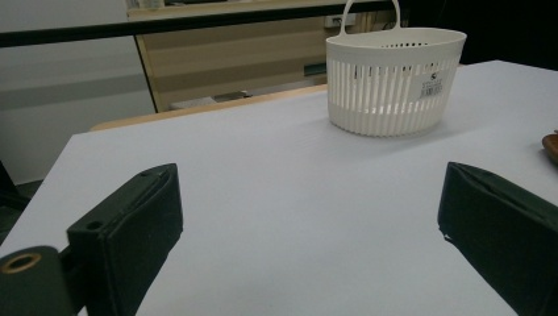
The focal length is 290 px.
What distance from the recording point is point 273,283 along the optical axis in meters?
0.17

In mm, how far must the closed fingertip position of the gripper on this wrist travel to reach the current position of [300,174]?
163

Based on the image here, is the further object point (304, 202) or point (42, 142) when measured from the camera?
point (42, 142)

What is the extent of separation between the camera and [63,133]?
4.172 feet

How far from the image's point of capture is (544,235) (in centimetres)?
6.0

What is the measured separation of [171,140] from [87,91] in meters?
1.15

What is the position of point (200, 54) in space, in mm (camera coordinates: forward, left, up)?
(1357, 372, 492)

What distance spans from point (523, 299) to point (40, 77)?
5.016 ft

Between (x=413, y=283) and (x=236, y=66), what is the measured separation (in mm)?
1419

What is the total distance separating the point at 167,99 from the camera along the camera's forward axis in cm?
141.0

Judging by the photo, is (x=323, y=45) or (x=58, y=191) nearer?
(x=58, y=191)

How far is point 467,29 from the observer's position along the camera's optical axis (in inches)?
53.44

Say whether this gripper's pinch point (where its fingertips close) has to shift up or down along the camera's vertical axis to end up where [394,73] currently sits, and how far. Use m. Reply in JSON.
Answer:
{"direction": "up", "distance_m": 0.092}

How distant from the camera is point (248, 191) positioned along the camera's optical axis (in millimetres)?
255

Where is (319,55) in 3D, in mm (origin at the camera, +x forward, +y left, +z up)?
(1573, -224, 561)

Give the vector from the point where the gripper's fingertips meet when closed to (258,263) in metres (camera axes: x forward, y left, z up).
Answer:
(0.072, 0.024, -0.062)

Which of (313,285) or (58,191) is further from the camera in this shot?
(58,191)

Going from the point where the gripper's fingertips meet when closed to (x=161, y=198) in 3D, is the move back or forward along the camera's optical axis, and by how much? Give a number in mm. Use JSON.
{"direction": "back", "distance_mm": 33}

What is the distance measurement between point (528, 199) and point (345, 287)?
121 millimetres

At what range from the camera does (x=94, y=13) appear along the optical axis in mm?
1110

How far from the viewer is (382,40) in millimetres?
376

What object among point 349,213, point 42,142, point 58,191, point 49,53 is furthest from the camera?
point 42,142

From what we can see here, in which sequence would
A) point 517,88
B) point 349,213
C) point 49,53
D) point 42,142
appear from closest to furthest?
1. point 349,213
2. point 517,88
3. point 49,53
4. point 42,142

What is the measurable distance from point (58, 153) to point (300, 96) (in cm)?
133.8

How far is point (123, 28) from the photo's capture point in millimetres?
948

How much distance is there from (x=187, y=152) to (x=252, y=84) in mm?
1263

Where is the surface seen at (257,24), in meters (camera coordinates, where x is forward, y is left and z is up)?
(1.373, 0.103, 0.644)
